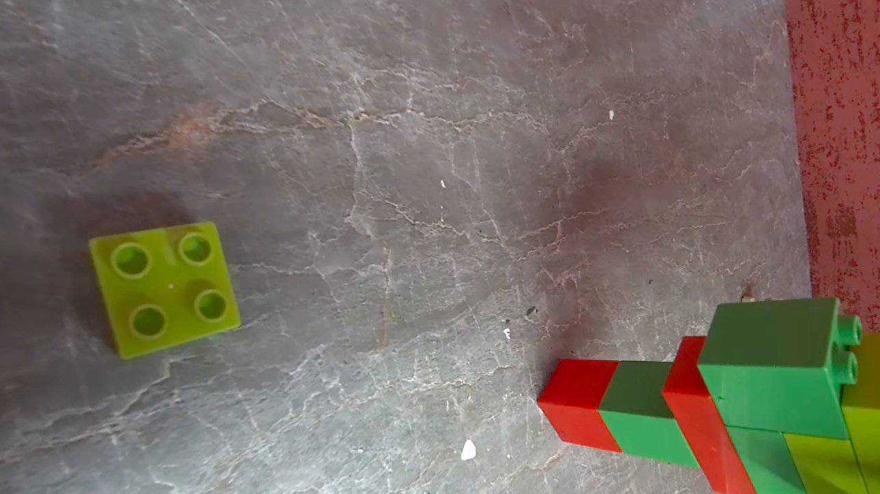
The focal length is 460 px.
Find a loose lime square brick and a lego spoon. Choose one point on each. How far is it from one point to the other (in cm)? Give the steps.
Loose lime square brick: pixel (164, 288), depth ≈ 13.1 cm
Lego spoon: pixel (776, 393), depth ≈ 15.6 cm
Offset across the image ≈ 19.5 cm
Depth offset = 15.6 - 13.1 = 2.5 cm
Distance = √(offset across the image² + depth offset²) = √(19.5² + 2.5²) = 19.7 cm
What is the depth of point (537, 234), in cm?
26.7
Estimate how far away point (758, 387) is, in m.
0.159
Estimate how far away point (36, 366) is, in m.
0.127
